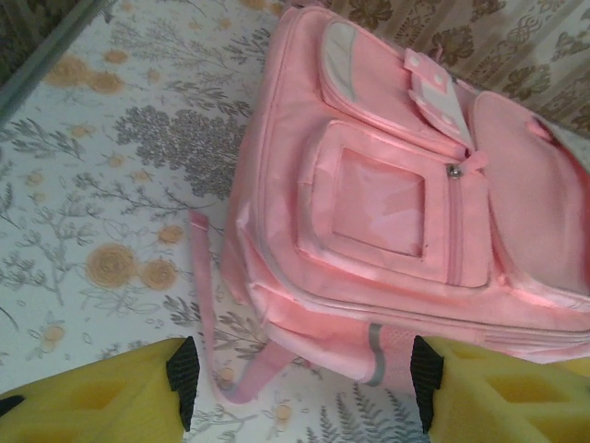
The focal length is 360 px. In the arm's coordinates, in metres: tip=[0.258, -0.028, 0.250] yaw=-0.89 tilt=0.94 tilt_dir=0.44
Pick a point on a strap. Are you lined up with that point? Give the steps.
Strap: pixel (205, 295)
Where the gripper would land if lowered vertically: (217, 384)
Offset right in the image ≈ -0.018 m
Offset up in the image ≈ 0.072 m
Image right, in the arm's axes = (cos(yaw), sin(yaw)) = (cos(-0.89), sin(-0.89)) = (0.629, -0.777)
Image up, in the arm's axes = (-sin(yaw), cos(yaw)) = (0.777, 0.629)
Move = offset right * image right + offset up * image up = -0.018 * (0.629, -0.777) + 0.072 * (0.777, 0.629) = (0.045, 0.059) m
Goal = tip + move = (0.258, -0.028) + (0.045, 0.059) = (0.303, 0.031) m
Distance to move = sqrt(0.045^2 + 0.059^2) = 0.074 m
Lined up (within 0.02 m)? 0.074 >= 0.02, so no
